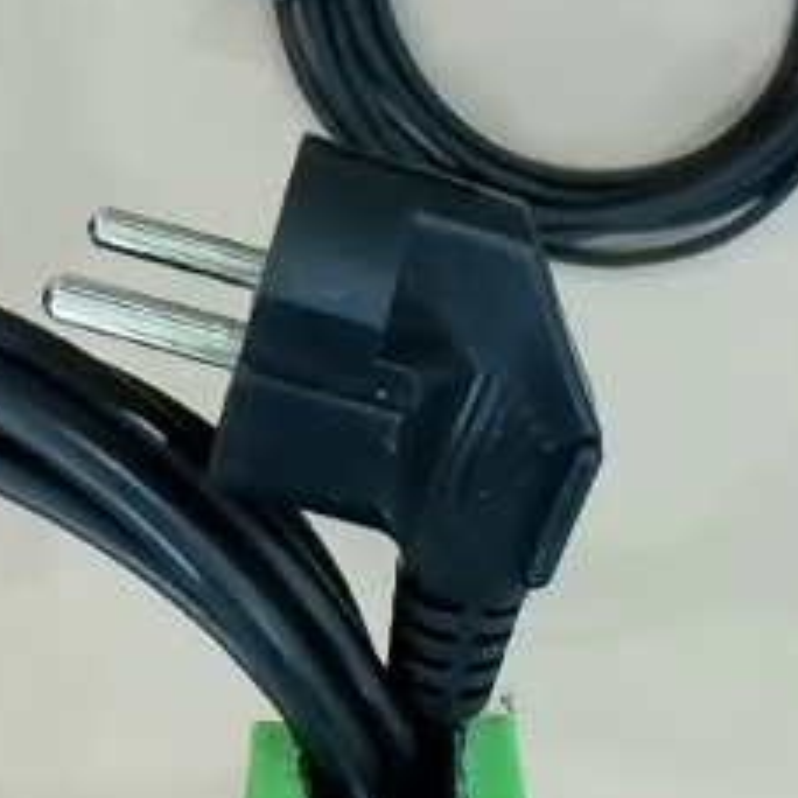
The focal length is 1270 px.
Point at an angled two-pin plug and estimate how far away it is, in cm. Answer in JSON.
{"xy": [407, 397], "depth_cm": 11.0}
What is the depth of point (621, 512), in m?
0.331
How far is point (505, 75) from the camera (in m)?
0.294
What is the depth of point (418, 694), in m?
0.131
